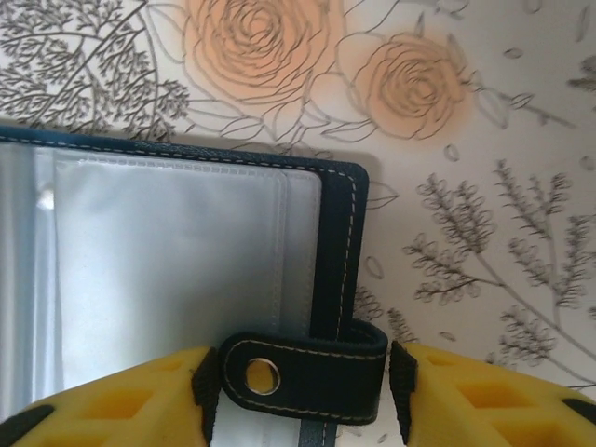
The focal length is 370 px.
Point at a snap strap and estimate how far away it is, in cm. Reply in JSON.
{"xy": [326, 381], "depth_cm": 8.6}
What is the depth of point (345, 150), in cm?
9.5
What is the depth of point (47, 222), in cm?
9.4
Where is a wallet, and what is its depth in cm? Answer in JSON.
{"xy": [145, 251], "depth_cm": 9.5}
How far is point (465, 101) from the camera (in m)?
0.10
